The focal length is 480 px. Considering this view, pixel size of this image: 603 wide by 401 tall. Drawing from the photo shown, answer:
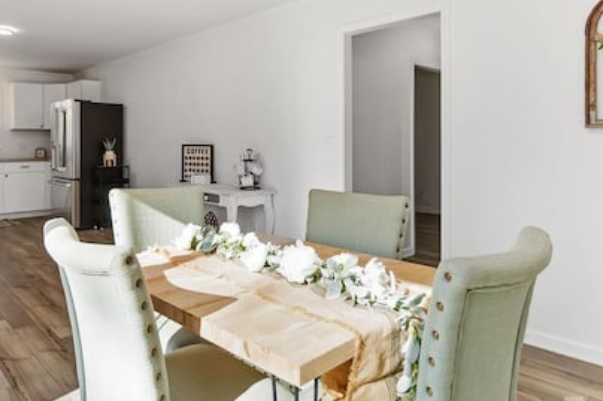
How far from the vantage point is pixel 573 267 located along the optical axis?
2.85 meters

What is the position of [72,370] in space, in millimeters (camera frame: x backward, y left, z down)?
(-2387, 1185, 877)

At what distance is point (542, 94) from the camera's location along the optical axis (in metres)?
2.86

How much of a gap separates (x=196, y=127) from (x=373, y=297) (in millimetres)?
4271

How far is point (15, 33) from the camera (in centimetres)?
480

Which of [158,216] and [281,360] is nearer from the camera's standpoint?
[281,360]

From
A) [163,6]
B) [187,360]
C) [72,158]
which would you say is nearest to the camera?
[187,360]

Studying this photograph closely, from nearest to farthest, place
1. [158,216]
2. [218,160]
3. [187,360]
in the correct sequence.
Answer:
[187,360]
[158,216]
[218,160]

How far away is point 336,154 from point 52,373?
8.25 ft

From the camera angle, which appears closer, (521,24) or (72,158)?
(521,24)

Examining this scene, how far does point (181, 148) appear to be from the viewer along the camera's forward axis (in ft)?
17.9

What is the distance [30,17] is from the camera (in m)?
4.22

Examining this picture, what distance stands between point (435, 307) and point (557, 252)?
227 centimetres

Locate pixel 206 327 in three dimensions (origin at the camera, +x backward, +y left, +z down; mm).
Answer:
(-1208, 244, 319)

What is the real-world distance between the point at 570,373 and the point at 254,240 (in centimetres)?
188

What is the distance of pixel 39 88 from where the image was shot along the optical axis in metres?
7.01

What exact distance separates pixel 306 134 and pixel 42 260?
2883mm

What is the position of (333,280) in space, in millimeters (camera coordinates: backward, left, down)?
(-1450, -87, 235)

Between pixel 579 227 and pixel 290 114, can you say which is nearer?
pixel 579 227

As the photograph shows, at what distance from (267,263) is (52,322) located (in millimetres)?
2067

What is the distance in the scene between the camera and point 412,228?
507 centimetres

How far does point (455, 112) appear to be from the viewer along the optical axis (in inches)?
126

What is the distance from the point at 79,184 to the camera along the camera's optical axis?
20.1 feet
